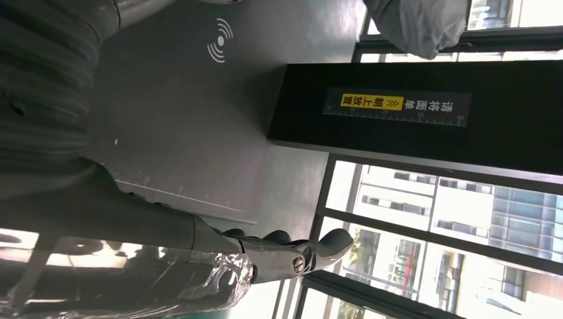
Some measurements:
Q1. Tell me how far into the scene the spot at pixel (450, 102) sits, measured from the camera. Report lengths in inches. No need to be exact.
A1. It's roughly 15 inches from the lens.

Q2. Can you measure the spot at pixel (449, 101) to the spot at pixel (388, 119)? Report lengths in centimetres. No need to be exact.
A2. I'd say 8 centimetres.

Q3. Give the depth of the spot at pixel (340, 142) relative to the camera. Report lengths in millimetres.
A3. About 428 millimetres from the camera.

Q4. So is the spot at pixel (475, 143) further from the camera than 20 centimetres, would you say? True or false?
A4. True.

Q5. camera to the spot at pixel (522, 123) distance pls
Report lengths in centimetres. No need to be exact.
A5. Close to 33 centimetres.

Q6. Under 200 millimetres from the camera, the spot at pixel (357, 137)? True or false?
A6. False.

